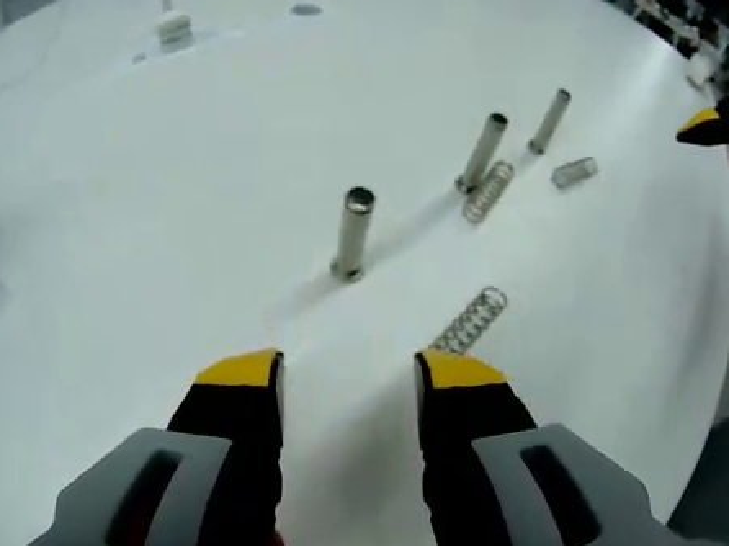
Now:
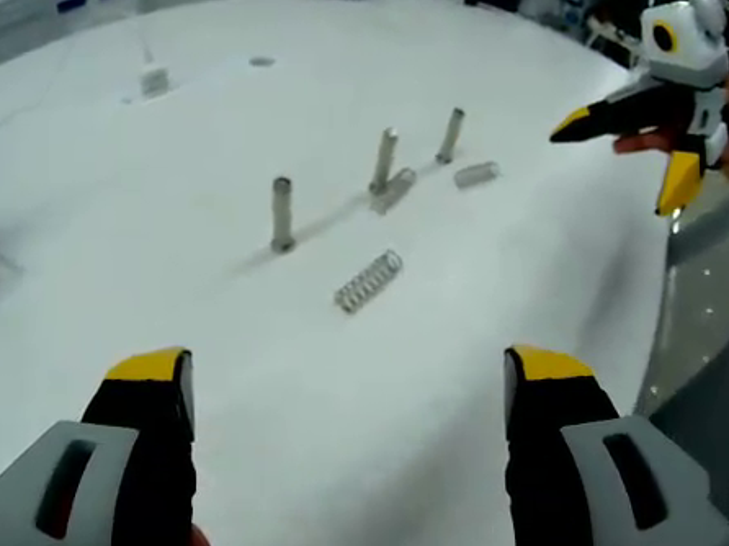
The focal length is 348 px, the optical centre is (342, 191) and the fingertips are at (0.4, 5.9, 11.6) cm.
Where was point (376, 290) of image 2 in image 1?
[480, 332]
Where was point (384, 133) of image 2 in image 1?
[491, 116]
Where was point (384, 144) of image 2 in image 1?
[488, 129]
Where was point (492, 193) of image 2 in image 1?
[591, 197]
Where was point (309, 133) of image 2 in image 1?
[373, 104]
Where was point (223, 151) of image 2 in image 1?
[260, 125]
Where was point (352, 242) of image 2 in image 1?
[440, 266]
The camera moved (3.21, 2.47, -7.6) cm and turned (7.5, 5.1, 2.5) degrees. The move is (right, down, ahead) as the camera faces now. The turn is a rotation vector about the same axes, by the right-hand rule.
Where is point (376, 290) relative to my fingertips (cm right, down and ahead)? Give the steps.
Match in image 1: (480, 332)
Lens distortion: too large to triangulate
Estimated depth ≈ 22.3 cm
Right of the camera ≈ 2.3 cm
Down from the camera ≈ 6.5 cm
From the fingertips = (right, down, depth) - fingertips = (2.3, 6.5, 22.3) - (0.4, 5.9, 11.6) = (1.9, 0.6, 10.7) cm
Between the fingers? no
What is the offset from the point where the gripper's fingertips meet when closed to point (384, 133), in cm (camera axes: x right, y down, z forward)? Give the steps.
Match in image 1: (491, 116)
Lens distortion: too large to triangulate
Estimated depth ≈ 26.1 cm
Right of the camera = (x - centre x) * depth / focal length = (384 - 342) * 26.1 / 348 = 3.1 cm
Down from the camera = (y - centre y) * depth / focal length = (133 - 191) * 26.1 / 348 = -4.4 cm
From the fingertips = (right, down, depth) - fingertips = (3.1, -4.4, 26.1) - (0.4, 5.9, 11.6) = (2.7, -10.3, 14.5) cm
Between the fingers? no
